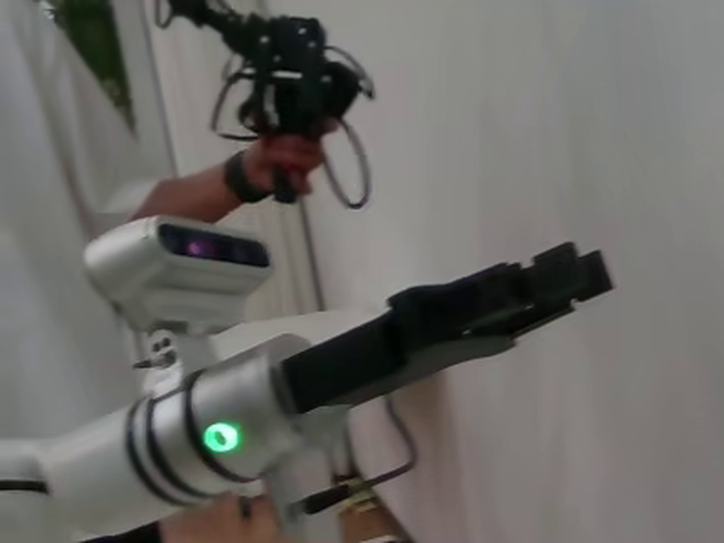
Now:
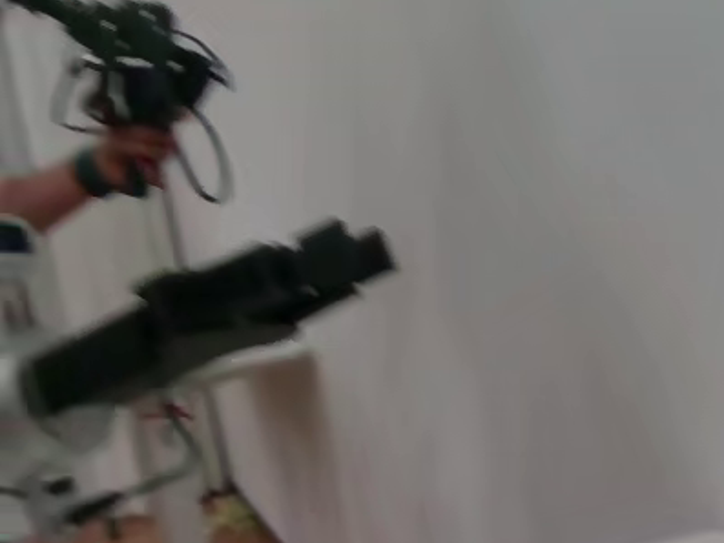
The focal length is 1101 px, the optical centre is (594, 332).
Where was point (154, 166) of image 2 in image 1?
[301, 174]
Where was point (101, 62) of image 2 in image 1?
[255, 73]
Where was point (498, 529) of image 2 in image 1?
[620, 520]
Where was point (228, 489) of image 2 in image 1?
[352, 473]
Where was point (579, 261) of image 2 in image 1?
[707, 261]
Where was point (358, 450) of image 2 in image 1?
[481, 440]
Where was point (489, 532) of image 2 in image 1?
[611, 523]
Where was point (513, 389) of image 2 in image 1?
[638, 384]
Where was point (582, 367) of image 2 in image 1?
[709, 364]
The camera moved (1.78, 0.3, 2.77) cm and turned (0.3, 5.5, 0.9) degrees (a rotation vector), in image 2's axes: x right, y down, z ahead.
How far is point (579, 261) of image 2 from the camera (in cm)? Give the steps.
Same point in image 1: (707, 261)
Lens distortion: small
With the camera's turn undone = (707, 261) rotated by (-0.3, -5.5, -0.9) degrees = (600, 266)
Disparity in x = 600 − 579 = 21 px
Pixels from centre = 600 − 594 = 6 px
Depth = (focal length × move right − pixels from centre × move ahead) ÷ disparity = (1101 × 1.78 − 6 × 2.77) ÷ 21 = (1959.78 − 16.62) ÷ 21 = 1943.16 ÷ 21 = 92.5 cm
